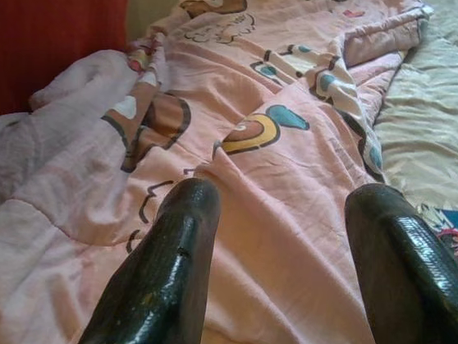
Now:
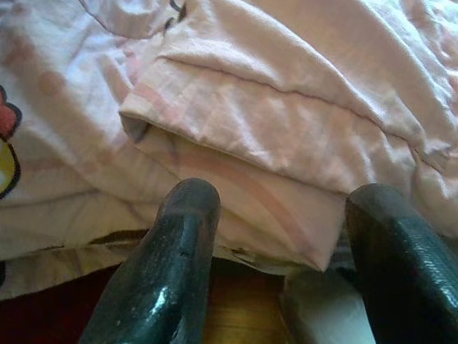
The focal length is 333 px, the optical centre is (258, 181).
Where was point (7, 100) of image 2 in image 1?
out of view
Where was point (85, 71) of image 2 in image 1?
[31, 297]
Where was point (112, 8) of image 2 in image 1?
[80, 216]
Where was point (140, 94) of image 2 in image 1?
hidden
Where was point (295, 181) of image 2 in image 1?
out of view
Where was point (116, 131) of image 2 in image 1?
out of view
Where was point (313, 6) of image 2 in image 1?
[272, 251]
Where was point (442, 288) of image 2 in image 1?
on the gripper
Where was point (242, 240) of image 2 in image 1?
out of view
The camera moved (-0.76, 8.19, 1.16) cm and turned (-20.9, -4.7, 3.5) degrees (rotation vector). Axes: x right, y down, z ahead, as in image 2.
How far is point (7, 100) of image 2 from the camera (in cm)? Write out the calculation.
Same point in image 1: out of view, so can't triangulate
Depth ≈ 23.4 cm
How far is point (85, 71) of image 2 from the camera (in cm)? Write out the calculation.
Same point in image 1: (31, 297)
Lens distortion: small
Corrected for the turn = (31, 297) rotated by (20.9, 4.7, -3.5) degrees = (84, 180)
Parallax in y = 180 - 71 = 109 px
Pixels from centre = 180 - 181 = -1 px
Depth = (focal length * move down - pixels from centre * move ahead) / parallax = (333 * 8.19 - (-1) * 1.16) / 109 = (2727.27 - (-1.16)) / 109 = 2728.43 / 109 = 25.0 cm
